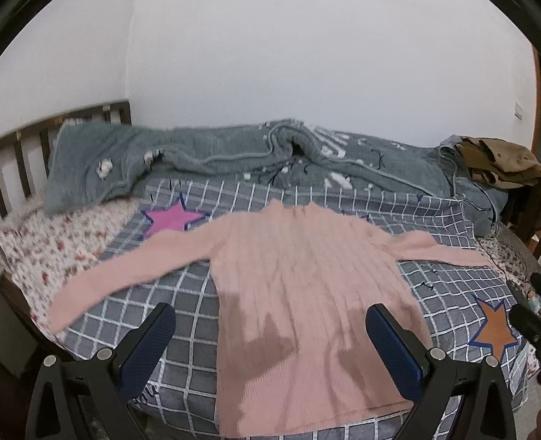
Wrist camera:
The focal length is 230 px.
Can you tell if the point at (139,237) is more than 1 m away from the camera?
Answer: No
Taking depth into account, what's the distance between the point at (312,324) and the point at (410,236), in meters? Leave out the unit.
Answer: 0.348
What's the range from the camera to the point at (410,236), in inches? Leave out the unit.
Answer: 18.6
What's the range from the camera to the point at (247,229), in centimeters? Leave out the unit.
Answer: 48.6
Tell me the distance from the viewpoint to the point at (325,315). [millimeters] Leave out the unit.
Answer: 298
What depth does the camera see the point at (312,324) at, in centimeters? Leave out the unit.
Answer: 28.8
